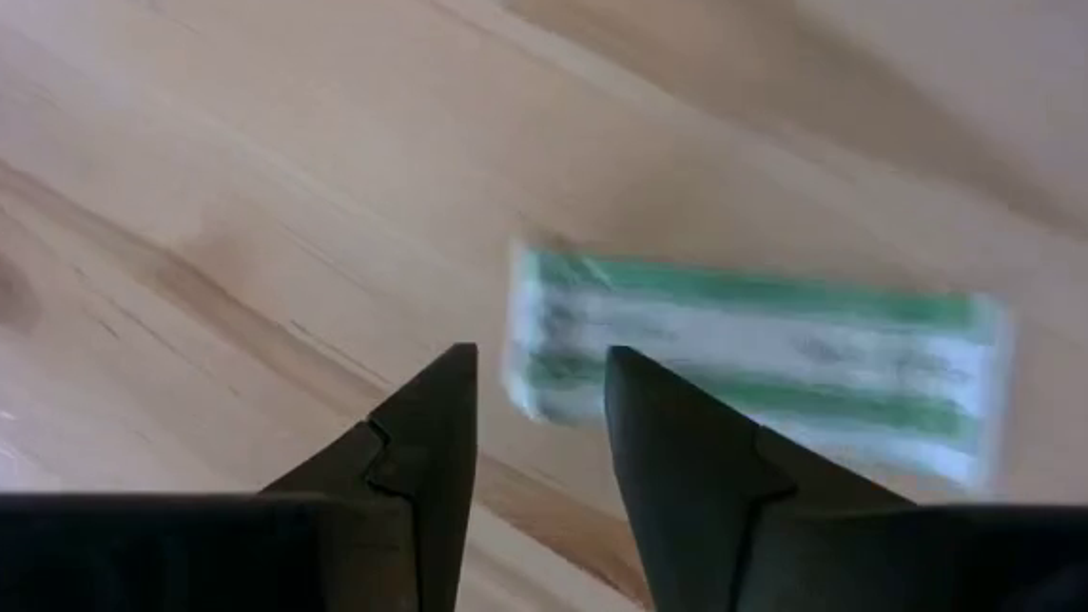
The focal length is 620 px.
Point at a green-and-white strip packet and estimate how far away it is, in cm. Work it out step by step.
Position in the image: (864, 367)
Opposite edges: (509, 336), (1004, 395)
Size in pixels = √((1004 - 509)² + (395 - 336)²) = 499 px
Physical size ≈ 9.1 cm
Depth = focal length · physical size / size in pixels = 620 · 9.1 / 499 = 11.3 cm
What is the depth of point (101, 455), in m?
0.151
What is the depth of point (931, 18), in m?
0.109
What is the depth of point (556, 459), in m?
0.128
